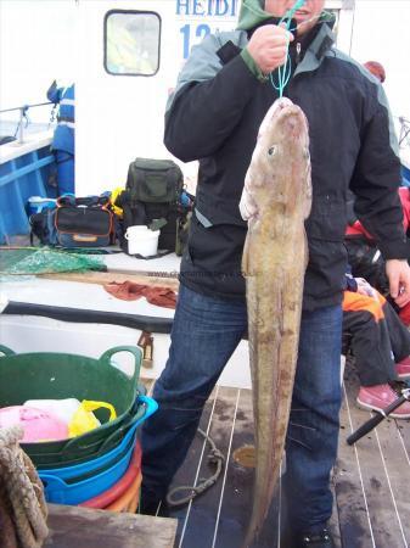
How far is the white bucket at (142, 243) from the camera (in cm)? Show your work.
Endpoints: (125, 234), (159, 234)
Actual size ≈ 28.4 cm
Size in the image = 159 - 125 = 34 px
Focal length ≈ 590 px
Distance from the camera = focal length × actual size / size in the image = 590 × 28.4 / 34 = 492.8 cm
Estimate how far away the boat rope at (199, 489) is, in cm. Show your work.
Endpoints: (209, 435), (174, 509)
Actual size ≈ 39.2 cm
Size in the image = √((209 - 174)² + (509 - 435)²) = 82 px
Distance from the camera = focal length × actual size / size in the image = 590 × 39.2 / 82 = 282.0 cm
